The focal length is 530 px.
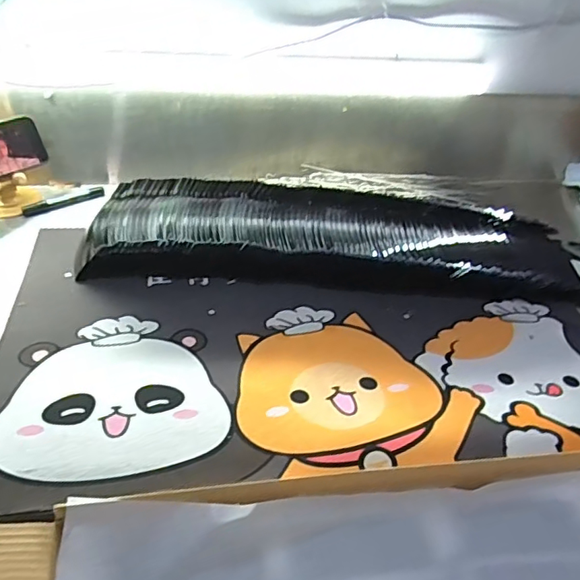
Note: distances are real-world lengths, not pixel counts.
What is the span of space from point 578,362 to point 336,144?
57.1 cm

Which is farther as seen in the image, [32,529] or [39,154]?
[39,154]

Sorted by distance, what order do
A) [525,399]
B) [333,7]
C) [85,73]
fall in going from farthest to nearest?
[85,73] > [333,7] > [525,399]

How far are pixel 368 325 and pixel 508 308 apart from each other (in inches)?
8.71

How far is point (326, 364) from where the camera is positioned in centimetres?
67.9

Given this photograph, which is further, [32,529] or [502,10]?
[502,10]

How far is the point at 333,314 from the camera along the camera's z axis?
753 mm

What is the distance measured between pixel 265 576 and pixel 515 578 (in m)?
0.256

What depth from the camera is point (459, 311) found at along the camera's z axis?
774 millimetres

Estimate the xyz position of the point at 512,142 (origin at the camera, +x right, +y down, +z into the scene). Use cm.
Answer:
(52.8, -34.9, 127.4)

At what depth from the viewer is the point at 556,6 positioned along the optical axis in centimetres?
89.9

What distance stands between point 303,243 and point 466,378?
0.967 ft

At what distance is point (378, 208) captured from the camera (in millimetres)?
861

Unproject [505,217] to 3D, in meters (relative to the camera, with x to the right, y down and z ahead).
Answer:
(0.360, -0.121, 0.893)

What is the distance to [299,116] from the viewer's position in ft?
3.139

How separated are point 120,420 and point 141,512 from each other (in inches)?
4.73

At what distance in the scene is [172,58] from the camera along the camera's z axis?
0.971 m

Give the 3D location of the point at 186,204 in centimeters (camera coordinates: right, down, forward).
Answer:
(-16.1, -13.2, 83.3)

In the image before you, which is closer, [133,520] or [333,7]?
[133,520]

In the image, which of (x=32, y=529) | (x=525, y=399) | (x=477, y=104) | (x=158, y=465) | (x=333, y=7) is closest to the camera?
(x=32, y=529)

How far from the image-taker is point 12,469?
0.536m

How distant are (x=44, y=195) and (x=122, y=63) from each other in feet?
0.896

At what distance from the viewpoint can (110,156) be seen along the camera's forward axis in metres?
0.970
